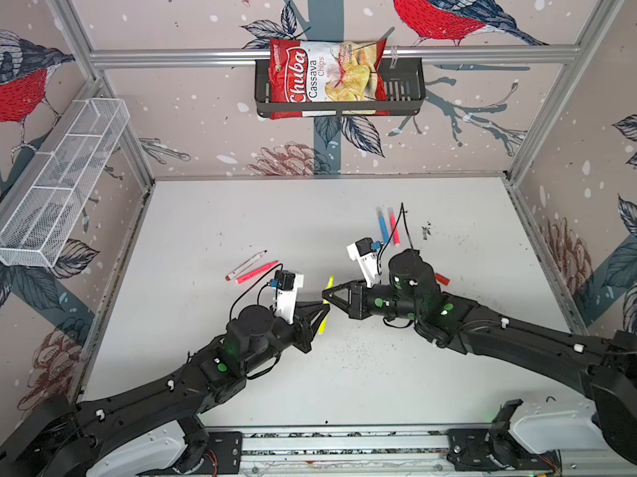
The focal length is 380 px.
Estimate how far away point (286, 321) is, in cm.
70.0
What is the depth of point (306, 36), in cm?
94.4
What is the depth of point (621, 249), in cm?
83.2
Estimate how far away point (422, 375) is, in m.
0.85
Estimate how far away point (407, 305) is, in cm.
64.5
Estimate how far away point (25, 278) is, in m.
0.76
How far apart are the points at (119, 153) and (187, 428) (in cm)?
80.7
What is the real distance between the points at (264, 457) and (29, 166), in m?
0.73
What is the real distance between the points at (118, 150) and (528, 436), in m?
1.18
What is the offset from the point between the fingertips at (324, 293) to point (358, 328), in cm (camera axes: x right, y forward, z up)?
8.5, 13.2, -11.2
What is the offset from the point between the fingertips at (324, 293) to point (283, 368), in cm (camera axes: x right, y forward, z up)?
-8.9, 8.1, -18.7
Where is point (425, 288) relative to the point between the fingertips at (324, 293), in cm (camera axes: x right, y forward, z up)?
15.6, -16.3, 4.4
